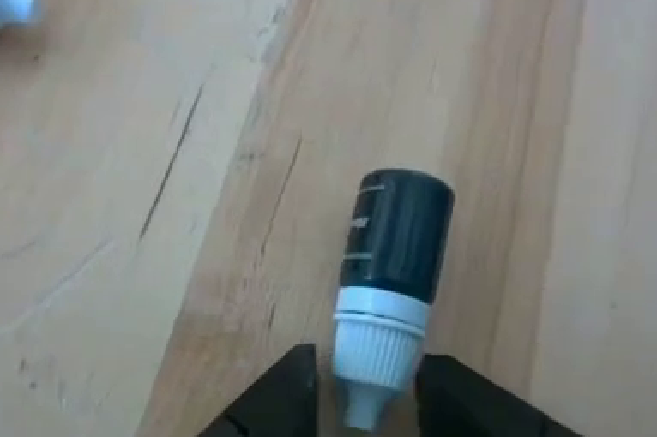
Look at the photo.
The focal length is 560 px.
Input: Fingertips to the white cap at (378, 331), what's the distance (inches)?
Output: Measured from the fingertips, the white cap at (378, 331) is 0.6 inches away.
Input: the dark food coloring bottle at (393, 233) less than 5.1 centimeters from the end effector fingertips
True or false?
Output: true
